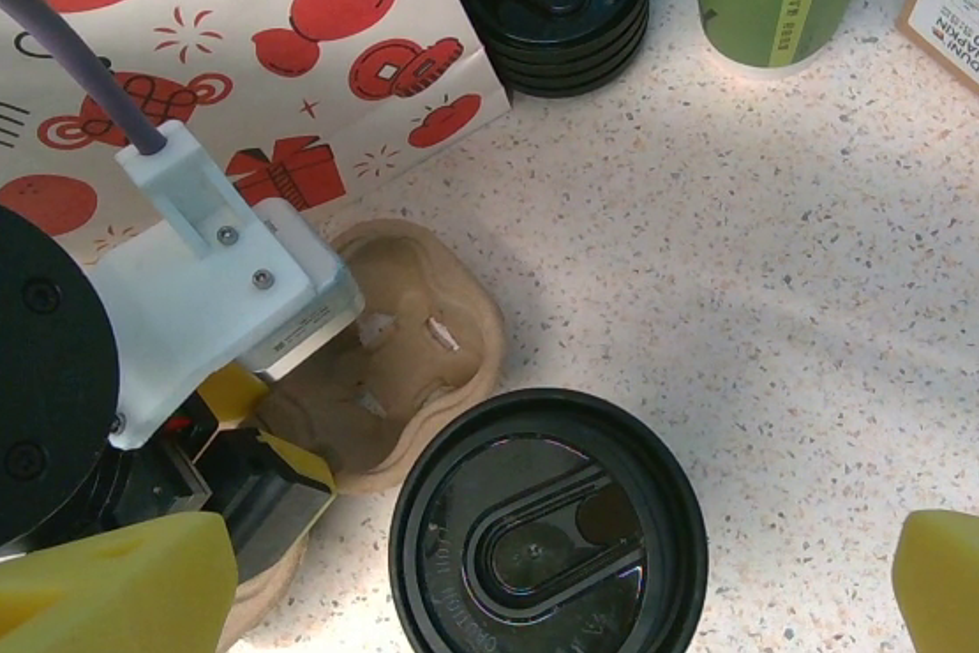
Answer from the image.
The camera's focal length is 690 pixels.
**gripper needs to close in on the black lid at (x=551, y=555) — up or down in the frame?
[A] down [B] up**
A

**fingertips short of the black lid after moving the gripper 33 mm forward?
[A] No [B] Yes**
B

